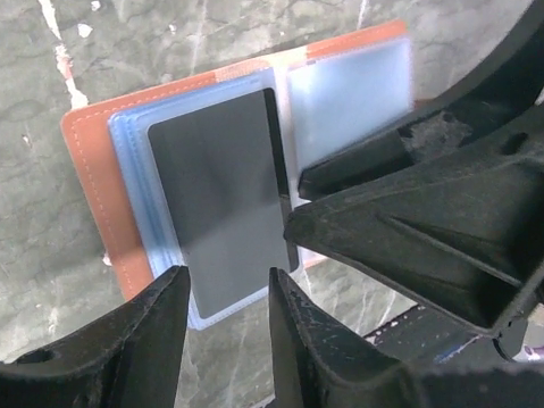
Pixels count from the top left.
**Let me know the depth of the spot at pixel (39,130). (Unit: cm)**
14 cm

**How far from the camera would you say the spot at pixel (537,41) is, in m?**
0.16 m

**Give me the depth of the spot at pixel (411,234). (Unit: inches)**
6 in

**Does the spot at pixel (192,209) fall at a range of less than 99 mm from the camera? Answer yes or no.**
No

